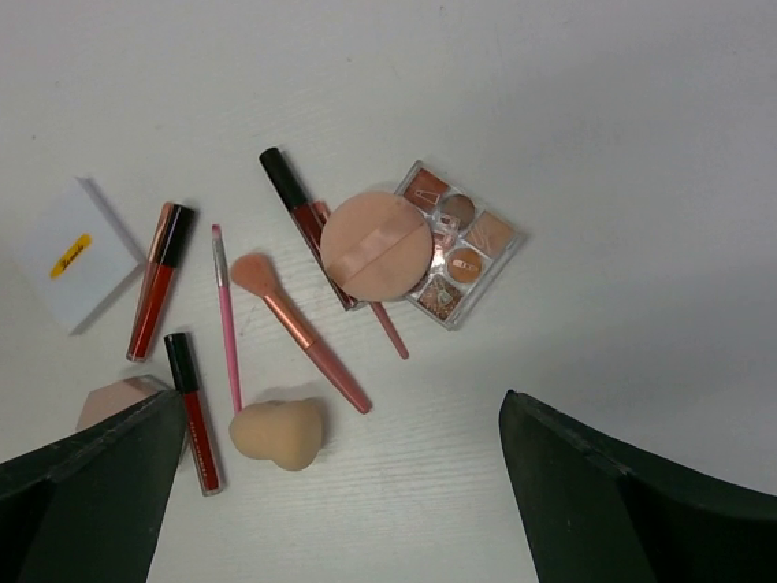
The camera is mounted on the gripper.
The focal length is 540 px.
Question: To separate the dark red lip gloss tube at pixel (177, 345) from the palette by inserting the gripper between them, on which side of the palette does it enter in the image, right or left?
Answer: Left.

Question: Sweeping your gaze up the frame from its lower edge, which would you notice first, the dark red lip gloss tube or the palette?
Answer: The dark red lip gloss tube.

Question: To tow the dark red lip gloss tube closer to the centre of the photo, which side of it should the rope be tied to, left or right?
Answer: Right.

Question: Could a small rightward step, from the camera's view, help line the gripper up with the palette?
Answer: Yes.

